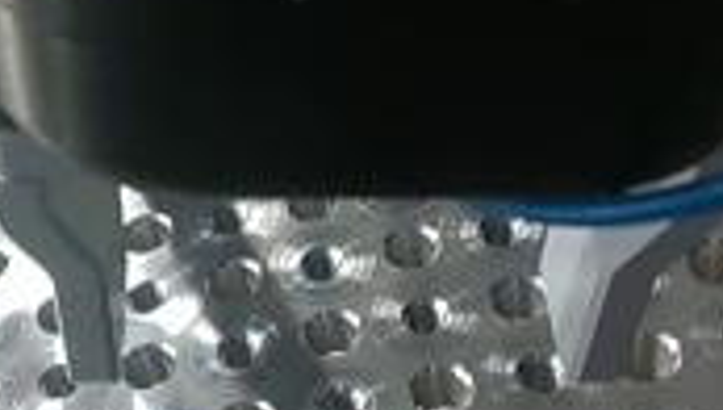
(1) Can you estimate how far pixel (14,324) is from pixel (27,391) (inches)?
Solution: 0.6 inches.
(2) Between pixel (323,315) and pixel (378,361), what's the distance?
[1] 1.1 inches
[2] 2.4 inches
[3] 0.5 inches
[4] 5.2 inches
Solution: [3] 0.5 inches
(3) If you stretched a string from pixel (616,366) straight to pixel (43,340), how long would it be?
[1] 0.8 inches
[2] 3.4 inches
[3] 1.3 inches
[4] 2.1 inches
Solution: [2] 3.4 inches
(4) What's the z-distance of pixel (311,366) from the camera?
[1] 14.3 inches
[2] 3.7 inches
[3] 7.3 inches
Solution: [3] 7.3 inches
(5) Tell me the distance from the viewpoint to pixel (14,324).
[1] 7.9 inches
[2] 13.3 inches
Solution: [1] 7.9 inches
